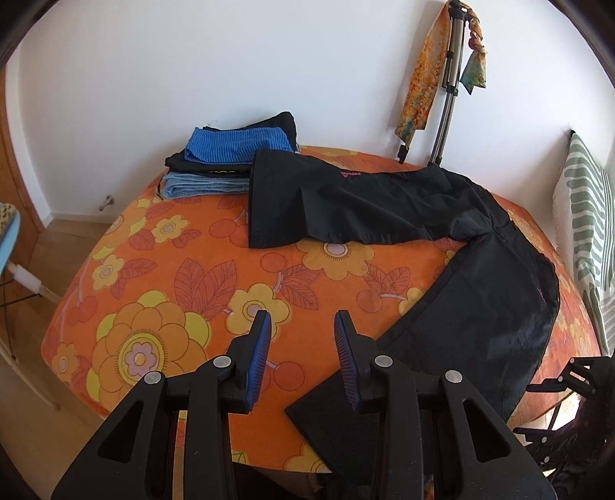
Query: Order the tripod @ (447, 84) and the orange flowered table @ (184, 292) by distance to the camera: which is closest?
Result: The nearer to the camera, of the tripod @ (447, 84) and the orange flowered table @ (184, 292), is the orange flowered table.
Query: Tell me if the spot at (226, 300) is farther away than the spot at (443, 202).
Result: No.
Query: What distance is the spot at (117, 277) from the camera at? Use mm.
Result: From where the picture was taken, the spot at (117, 277) is about 252 millimeters away.
